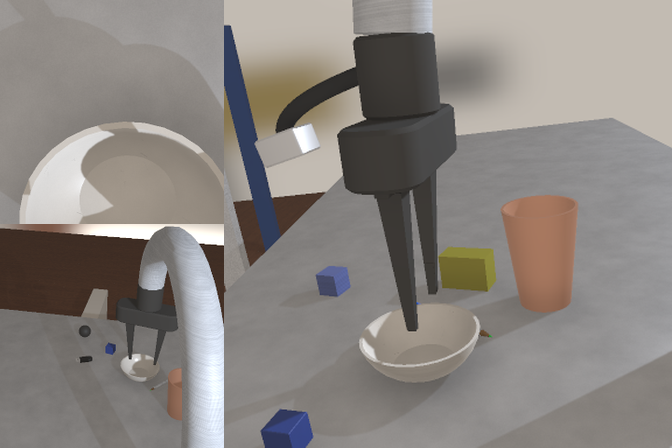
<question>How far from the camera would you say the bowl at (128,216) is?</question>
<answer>20 centimetres</answer>
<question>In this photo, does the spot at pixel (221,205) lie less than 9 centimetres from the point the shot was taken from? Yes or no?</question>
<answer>No</answer>
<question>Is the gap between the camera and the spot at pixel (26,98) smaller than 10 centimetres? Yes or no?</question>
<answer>No</answer>
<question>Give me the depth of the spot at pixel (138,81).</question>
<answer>19 centimetres</answer>
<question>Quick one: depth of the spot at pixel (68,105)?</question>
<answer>20 centimetres</answer>
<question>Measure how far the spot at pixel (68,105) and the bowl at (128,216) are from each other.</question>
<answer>7 centimetres</answer>
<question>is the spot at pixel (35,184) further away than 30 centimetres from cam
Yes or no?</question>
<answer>No</answer>
